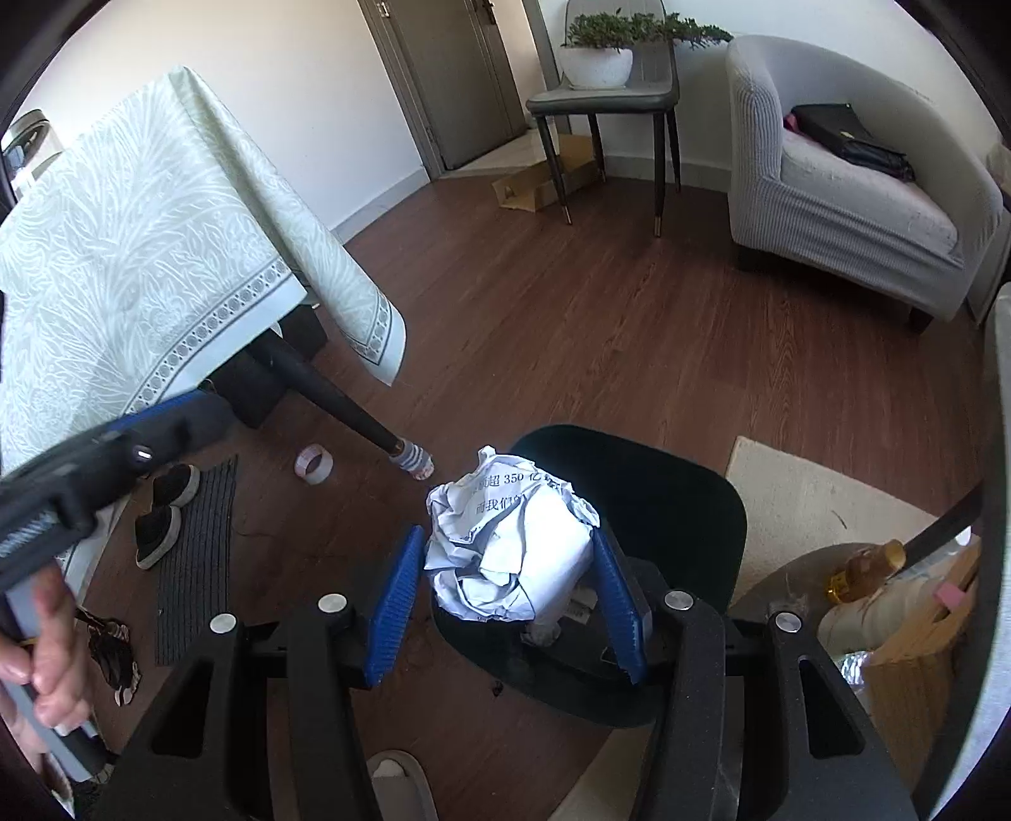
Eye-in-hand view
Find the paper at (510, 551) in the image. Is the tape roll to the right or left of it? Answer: Left
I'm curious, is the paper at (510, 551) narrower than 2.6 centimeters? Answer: No
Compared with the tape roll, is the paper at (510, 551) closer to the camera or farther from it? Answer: Closer
